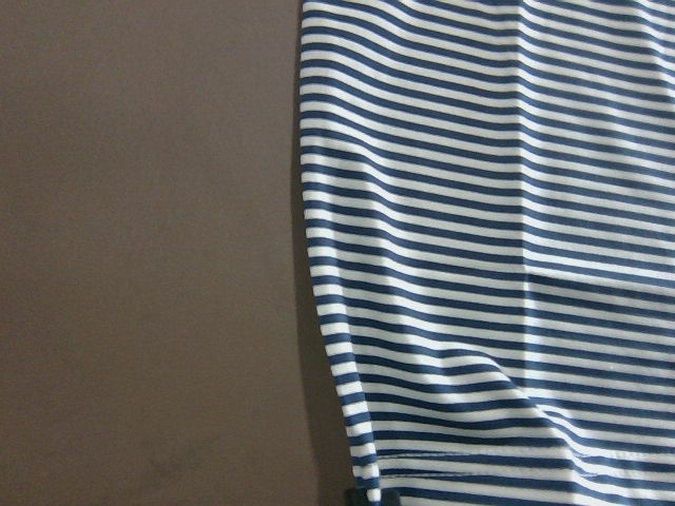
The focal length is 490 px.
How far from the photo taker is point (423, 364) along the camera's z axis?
6.76 inches

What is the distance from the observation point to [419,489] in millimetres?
164

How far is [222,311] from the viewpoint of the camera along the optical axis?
0.17 metres

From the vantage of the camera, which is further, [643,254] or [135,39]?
[643,254]

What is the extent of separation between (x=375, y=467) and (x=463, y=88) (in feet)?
0.48

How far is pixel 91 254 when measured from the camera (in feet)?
0.54

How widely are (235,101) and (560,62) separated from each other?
0.14 m

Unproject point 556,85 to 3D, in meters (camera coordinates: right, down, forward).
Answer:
(0.092, -0.072, 0.206)

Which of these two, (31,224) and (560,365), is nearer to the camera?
(31,224)

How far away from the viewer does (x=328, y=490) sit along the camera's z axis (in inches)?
6.48

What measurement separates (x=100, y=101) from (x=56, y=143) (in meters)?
0.02

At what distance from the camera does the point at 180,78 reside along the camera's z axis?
0.569 ft

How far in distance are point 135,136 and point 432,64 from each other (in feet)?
0.39

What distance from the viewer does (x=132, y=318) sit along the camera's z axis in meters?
0.16

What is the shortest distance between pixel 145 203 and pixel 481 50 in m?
0.15

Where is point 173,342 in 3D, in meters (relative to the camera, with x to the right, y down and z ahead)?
(-0.055, 0.029, 0.163)

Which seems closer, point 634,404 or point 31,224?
point 31,224

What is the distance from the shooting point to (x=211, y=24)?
0.581ft

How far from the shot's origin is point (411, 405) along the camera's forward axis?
0.556ft

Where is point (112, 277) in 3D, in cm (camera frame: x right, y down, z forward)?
(-7.5, 0.7, 16.3)

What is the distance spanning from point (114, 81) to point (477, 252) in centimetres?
14.5
